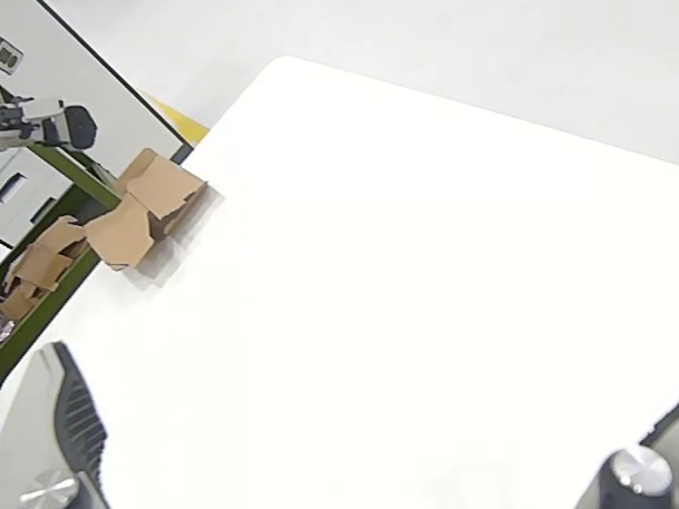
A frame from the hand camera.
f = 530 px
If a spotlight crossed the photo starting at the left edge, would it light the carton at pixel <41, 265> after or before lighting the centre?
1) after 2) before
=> 2
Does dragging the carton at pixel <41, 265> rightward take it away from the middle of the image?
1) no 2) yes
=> 1
